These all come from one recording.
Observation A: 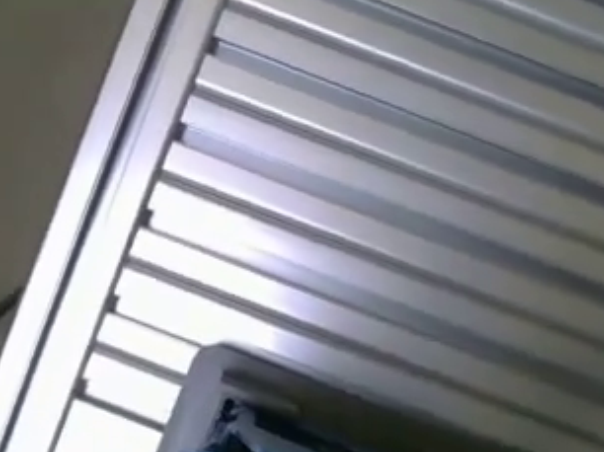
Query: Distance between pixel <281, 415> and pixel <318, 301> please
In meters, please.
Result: around 0.052 meters
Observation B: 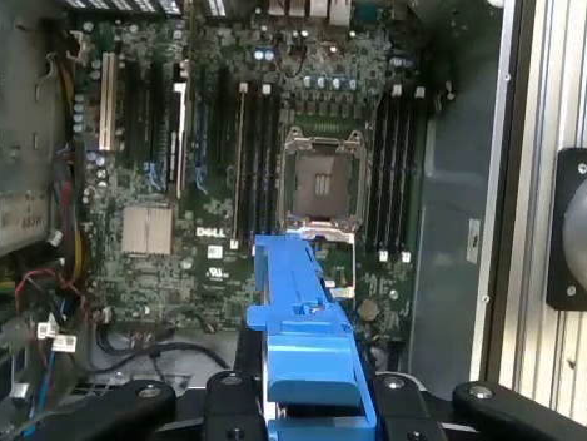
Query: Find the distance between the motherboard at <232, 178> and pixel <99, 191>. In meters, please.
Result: around 0.124 meters
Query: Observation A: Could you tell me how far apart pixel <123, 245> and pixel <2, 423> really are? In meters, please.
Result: around 0.094 meters
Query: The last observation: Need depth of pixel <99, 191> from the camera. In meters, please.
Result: around 0.448 meters
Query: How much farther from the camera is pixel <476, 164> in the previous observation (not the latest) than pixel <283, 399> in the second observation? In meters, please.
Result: 0.243 meters
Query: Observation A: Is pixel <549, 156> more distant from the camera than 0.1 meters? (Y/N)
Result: Y
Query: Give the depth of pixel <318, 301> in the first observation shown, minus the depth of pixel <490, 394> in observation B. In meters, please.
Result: 0.223 meters
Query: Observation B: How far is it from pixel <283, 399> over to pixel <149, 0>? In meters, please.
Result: around 0.374 meters
